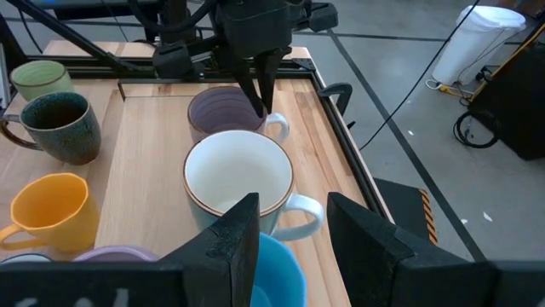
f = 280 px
(1) If I want the fingers aimed exactly at the handle at [14, 228], how do I shift them without going forward? Roughly is fine.
Solution: Left: 341 mm, down: 158 mm.
(2) If I want the fingers aimed exactly at the small purple mug at [114, 252], how do I shift them without going forward? Roughly is fine.
Solution: Left: 129 mm, down: 87 mm.
(3) Ignoring left-right and up-down, how far ahead of the fingers along the gripper's pointing direction is the small purple mug at [114, 252]? Roughly is fine.
Solution: 73 mm.
(4) how far till the fingertips are even with the handle at [14, 228]
Roughly is fine.
Solution: 202 mm.
